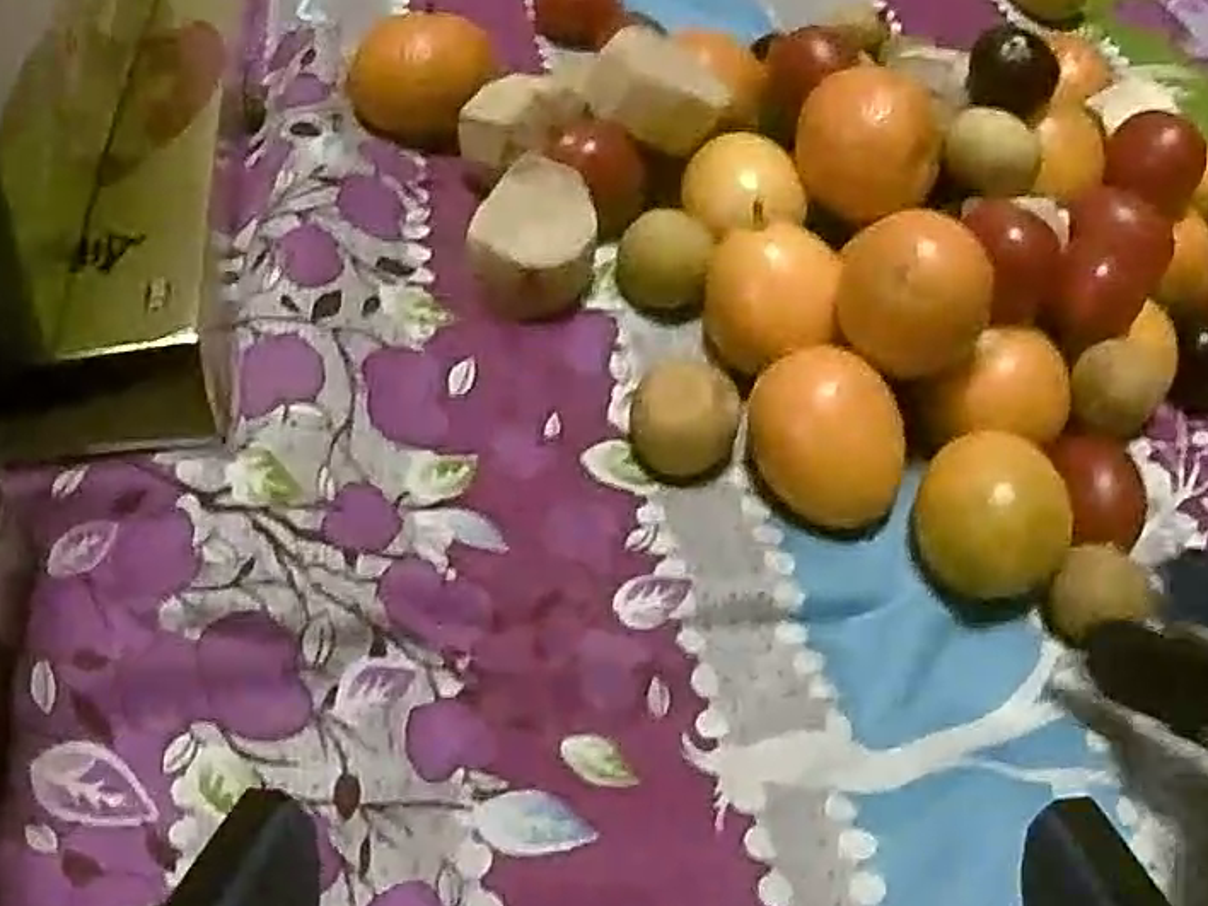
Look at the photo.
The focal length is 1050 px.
- Cropping away the half of the image with the orange fruit at (830, 444), which half would be kept, right or left?
- Left
- If the image were mistakenly rotated a full 360 degrees, which side of centre would the orange fruit at (830, 444) land on, left or right?
- Right
